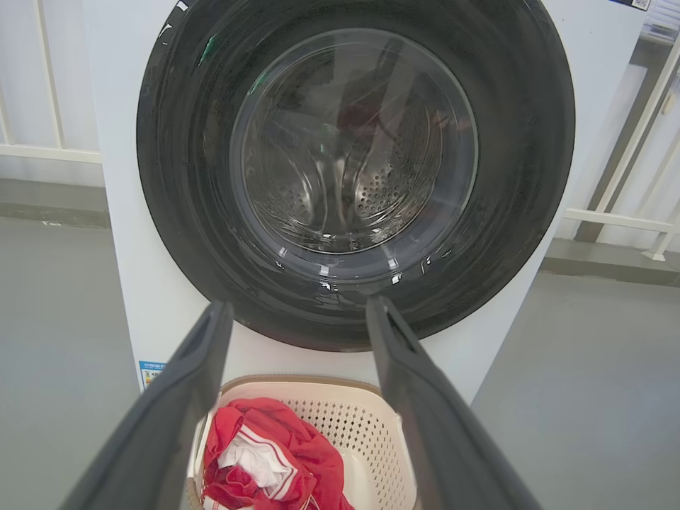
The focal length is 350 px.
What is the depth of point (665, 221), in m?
1.27
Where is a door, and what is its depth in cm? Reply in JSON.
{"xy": [529, 142], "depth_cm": 36.2}
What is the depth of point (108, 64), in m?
0.34
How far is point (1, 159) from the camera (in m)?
1.20
